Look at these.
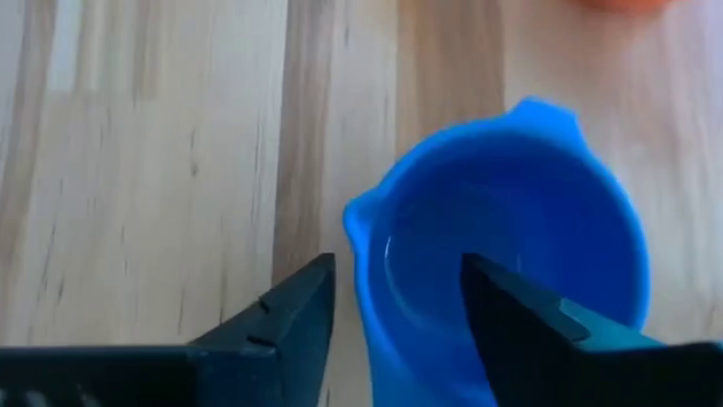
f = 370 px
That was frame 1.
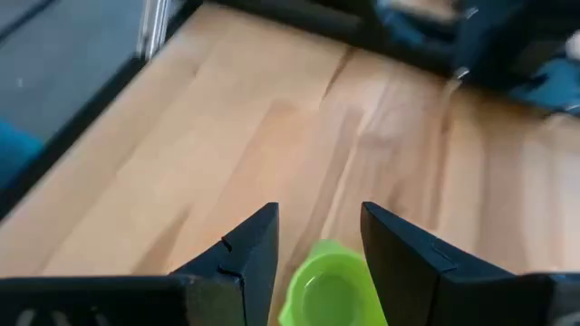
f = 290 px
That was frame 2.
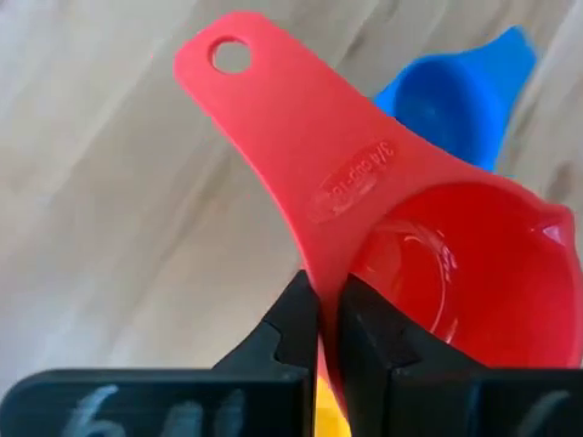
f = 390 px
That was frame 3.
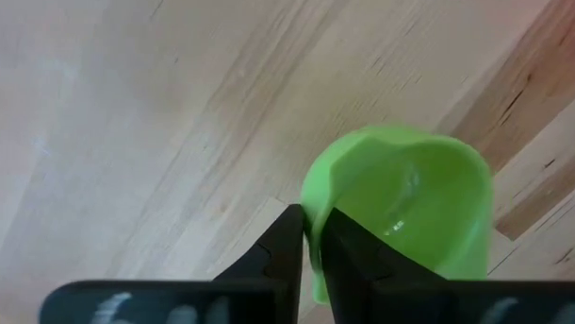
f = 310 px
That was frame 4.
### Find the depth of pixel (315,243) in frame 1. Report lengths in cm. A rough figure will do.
14cm

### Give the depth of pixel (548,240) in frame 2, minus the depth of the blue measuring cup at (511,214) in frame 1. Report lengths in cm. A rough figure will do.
11cm

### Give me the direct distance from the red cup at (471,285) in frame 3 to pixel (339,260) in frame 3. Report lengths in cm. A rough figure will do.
6cm

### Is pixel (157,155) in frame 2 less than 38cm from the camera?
yes

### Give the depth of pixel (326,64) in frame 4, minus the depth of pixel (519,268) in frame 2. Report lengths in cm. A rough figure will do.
-11cm

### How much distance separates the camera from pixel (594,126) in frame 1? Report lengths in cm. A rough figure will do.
15cm

